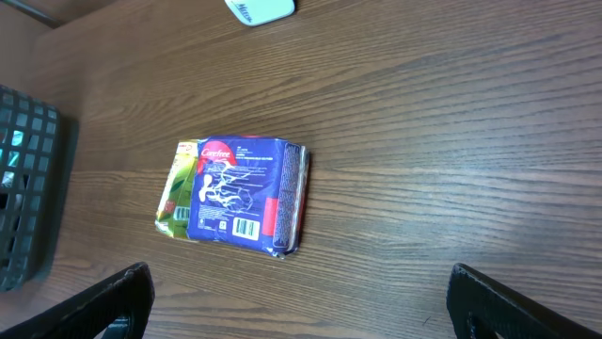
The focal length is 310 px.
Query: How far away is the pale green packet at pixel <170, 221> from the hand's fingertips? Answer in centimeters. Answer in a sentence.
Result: Right now, the pale green packet at pixel <170, 221> is 31.8 cm from the gripper tips.
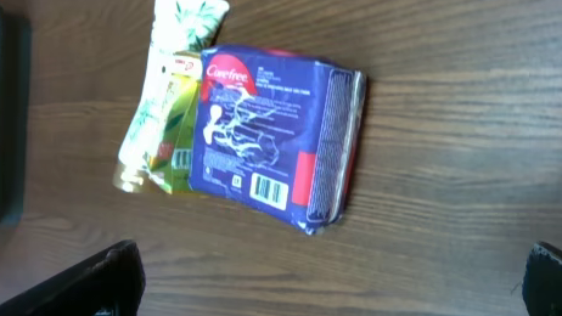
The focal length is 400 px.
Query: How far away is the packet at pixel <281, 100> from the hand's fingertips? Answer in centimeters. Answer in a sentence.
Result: Right now, the packet at pixel <281, 100> is 19.7 cm from the gripper tips.
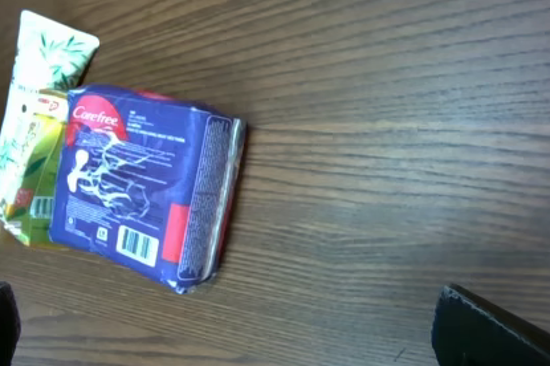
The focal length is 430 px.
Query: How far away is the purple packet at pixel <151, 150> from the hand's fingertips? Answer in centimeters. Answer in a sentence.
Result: Right now, the purple packet at pixel <151, 150> is 19.9 cm from the gripper tips.
